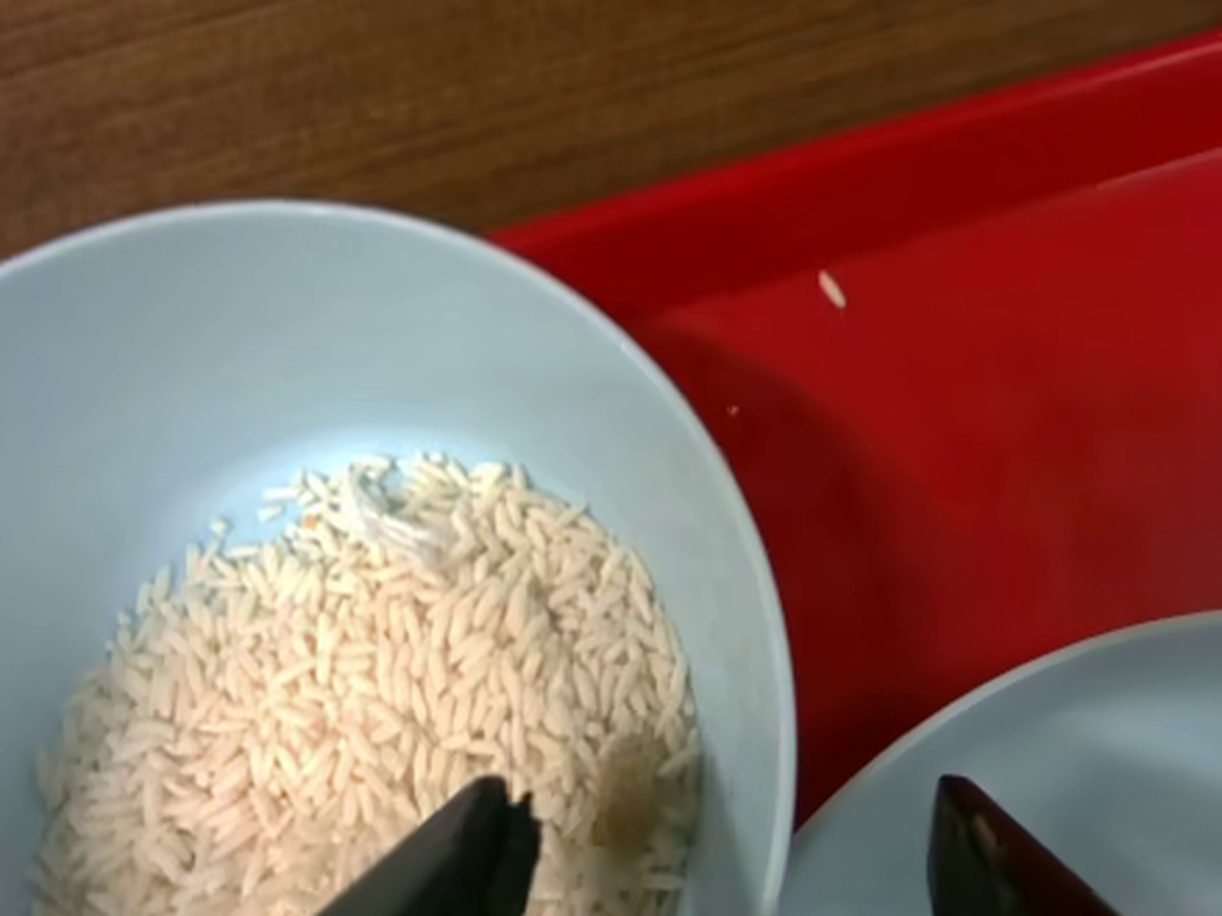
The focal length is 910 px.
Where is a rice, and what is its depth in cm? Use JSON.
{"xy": [349, 669], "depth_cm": 12.6}
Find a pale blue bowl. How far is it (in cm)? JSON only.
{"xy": [212, 346], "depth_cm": 11.7}
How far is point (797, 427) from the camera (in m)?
0.149
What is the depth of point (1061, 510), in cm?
14.5
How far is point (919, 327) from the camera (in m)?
0.154
